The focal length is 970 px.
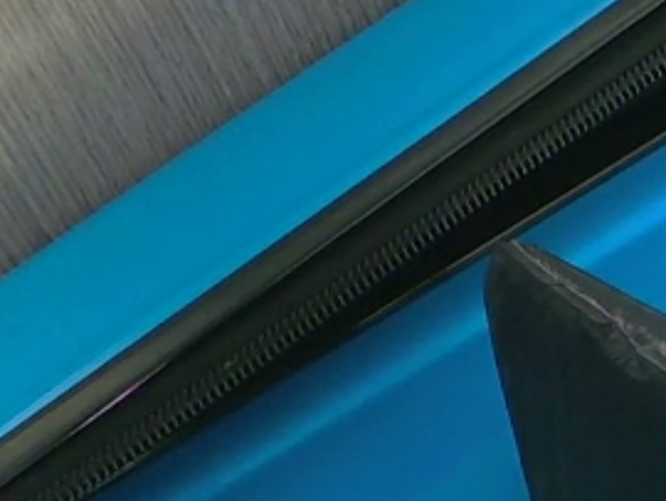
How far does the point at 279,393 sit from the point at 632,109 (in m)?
0.087

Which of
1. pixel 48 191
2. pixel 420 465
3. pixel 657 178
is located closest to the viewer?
pixel 420 465

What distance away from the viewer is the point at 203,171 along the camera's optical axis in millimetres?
249

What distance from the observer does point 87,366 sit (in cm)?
17.6

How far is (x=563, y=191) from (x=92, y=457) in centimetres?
10.1

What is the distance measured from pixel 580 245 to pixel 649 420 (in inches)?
3.21

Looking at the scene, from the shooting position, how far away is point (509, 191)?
0.622 ft

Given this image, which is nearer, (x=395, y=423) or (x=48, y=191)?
(x=395, y=423)

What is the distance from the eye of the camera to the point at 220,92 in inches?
10.97

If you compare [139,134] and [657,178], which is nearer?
[657,178]

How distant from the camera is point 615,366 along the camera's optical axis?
10.9cm

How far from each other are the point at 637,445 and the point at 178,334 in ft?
0.304

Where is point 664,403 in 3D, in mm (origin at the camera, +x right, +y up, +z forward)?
(31, -14, 98)

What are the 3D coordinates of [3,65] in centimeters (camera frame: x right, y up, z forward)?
(-8.9, 5.0, 25.1)

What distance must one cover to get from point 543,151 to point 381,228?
35 mm

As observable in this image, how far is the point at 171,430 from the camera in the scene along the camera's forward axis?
0.179 m

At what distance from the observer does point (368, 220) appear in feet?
0.602

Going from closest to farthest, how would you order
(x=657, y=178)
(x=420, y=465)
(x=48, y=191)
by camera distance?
(x=420, y=465) < (x=657, y=178) < (x=48, y=191)

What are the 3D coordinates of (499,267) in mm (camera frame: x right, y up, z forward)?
(24, -2, 148)

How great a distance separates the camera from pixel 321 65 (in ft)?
0.908

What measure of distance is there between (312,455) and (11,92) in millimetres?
141

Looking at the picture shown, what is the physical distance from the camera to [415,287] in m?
0.189

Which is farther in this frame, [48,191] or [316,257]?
[48,191]
